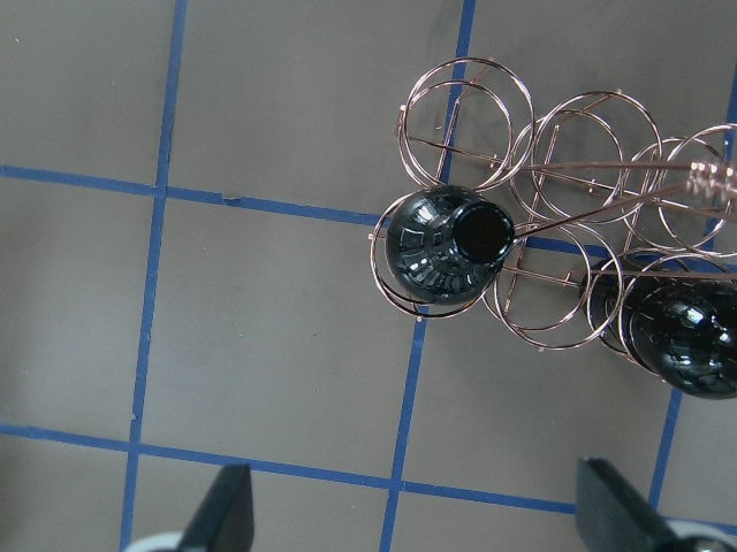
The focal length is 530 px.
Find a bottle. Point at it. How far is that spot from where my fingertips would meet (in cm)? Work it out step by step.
Where the fingertips would meet: pixel (411, 472), depth ≈ 16.0 cm
Bottle: pixel (449, 236), depth ≈ 21.7 cm
Forward = object depth - fingertip depth = 21.7 - 16.0 = 5.7 cm
Right of the fingertips ≈ 2.0 cm
Down from the fingertips ≈ -7.5 cm
Distance = sqrt(forward^2 + right^2 + down^2) = sqrt(5.7^2 + 2.0^2 + (-7.5)^2) = 9.6 cm
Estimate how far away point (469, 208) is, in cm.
21.6
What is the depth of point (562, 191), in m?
0.462
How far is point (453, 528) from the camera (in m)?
0.496
